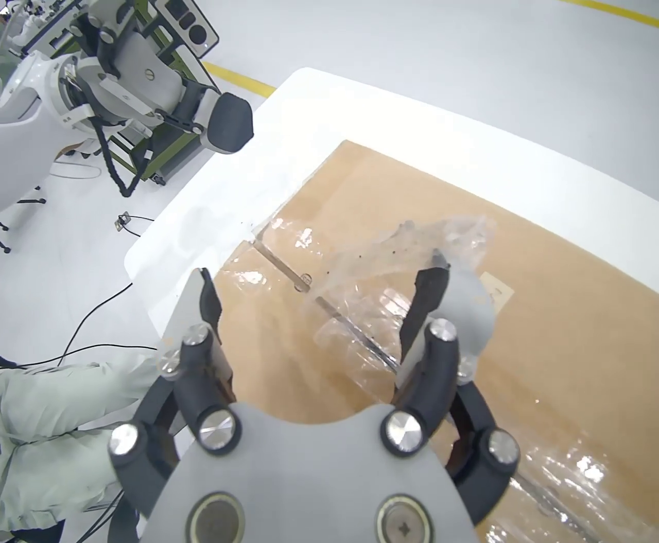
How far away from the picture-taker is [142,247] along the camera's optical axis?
19.58 inches

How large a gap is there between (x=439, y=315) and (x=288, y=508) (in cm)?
6.7

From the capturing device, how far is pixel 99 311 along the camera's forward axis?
1309 millimetres

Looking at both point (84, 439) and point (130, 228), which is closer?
point (84, 439)

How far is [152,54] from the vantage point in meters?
0.19

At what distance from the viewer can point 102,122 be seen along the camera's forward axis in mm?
216

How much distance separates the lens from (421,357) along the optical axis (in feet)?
0.24

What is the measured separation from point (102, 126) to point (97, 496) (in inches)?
29.99

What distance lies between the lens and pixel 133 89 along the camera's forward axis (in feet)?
0.61

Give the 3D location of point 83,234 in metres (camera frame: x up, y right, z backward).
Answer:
(0.190, -1.644, -1.620)

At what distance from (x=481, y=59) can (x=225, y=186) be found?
1565 millimetres

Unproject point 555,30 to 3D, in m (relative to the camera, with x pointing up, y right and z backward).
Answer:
(1.256, 1.284, -1.107)

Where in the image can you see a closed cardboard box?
(540,328)

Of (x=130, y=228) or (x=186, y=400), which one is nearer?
(x=186, y=400)

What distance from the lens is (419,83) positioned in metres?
1.25

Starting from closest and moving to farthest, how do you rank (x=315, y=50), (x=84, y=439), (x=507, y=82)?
(x=84, y=439)
(x=507, y=82)
(x=315, y=50)

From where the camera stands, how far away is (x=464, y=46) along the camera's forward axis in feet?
4.12

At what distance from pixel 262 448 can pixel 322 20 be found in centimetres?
253.6
